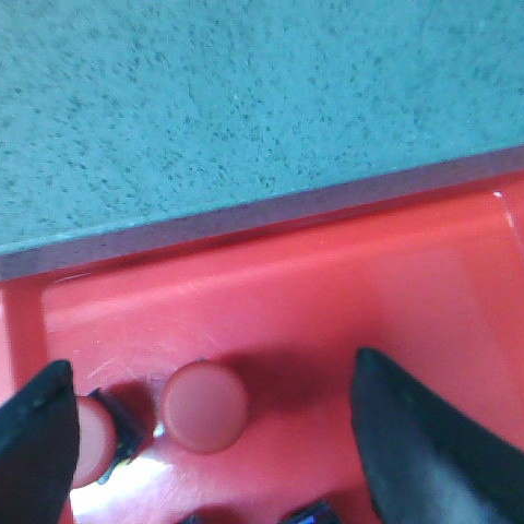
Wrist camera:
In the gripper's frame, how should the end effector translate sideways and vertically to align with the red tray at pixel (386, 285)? right 10 cm / down 6 cm
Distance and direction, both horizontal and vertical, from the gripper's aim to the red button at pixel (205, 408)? left 1 cm / down 7 cm
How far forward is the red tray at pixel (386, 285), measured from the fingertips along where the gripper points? 19 cm
